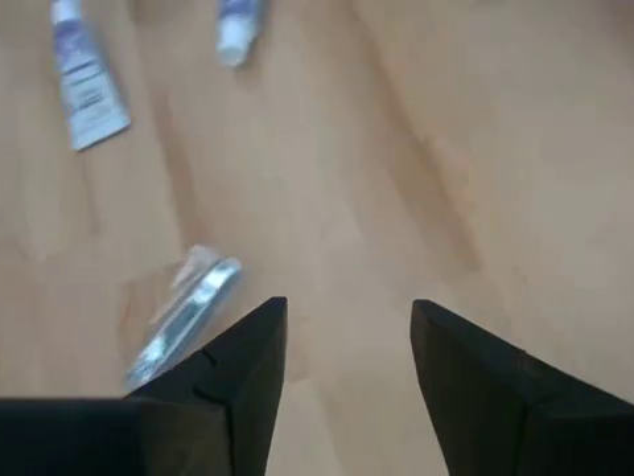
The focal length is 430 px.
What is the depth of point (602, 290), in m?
0.19
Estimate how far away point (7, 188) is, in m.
0.27
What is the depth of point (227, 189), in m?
0.24
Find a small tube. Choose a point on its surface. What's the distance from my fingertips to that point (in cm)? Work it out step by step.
Where the fingertips would meet: pixel (359, 313), depth ≈ 10.9 cm
Small tube: pixel (243, 33), depth ≈ 24.7 cm
Ahead = object depth - fingertip depth = 24.7 - 10.9 = 13.8 cm
Right of the fingertips ≈ -5.3 cm
Down from the fingertips ≈ -13.8 cm
Straight-line distance = √(ahead² + right² + down²) = √(13.8² + (-5.3)² + (-13.8)²) = 20.2 cm
